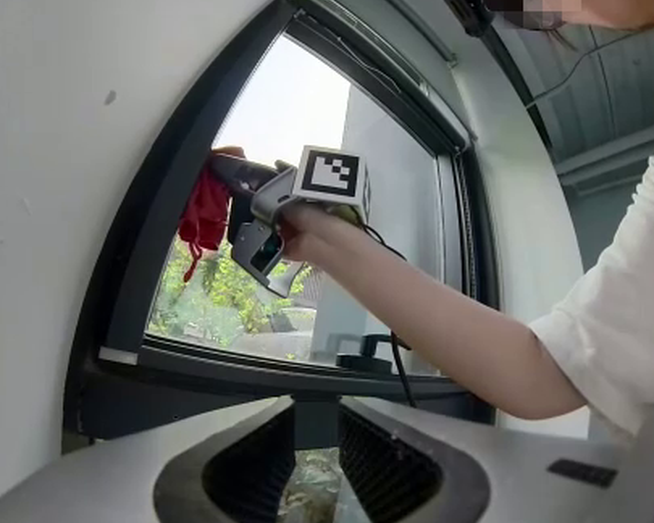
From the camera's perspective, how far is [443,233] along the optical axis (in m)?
0.706

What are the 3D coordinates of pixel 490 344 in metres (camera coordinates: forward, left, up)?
(0.185, -0.143, -0.071)

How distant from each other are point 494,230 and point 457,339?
61.6cm

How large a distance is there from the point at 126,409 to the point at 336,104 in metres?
0.722

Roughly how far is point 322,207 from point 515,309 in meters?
0.602

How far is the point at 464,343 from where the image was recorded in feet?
0.625

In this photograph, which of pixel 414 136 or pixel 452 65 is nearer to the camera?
pixel 414 136

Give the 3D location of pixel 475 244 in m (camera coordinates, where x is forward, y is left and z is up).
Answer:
(0.637, -0.421, 0.052)

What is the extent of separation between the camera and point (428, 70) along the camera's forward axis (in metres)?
0.649

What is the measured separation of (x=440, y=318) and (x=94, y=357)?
0.292 m

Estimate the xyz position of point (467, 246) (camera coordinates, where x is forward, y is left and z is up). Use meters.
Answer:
(0.638, -0.395, 0.046)

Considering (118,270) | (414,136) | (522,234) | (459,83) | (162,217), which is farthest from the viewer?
(459,83)

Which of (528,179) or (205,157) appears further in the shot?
(528,179)

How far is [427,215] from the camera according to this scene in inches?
30.87

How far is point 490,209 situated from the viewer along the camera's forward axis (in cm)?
67.3

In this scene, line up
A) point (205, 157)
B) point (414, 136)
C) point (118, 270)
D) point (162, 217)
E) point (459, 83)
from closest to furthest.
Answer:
1. point (118, 270)
2. point (162, 217)
3. point (205, 157)
4. point (414, 136)
5. point (459, 83)

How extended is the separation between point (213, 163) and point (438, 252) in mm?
659

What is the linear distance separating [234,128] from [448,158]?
0.705 metres

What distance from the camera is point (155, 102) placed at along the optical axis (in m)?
0.137

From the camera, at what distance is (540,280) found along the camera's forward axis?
0.507 m

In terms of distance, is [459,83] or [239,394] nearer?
[239,394]

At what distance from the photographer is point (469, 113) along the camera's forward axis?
2.753 ft

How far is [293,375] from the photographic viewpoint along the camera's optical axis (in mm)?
247
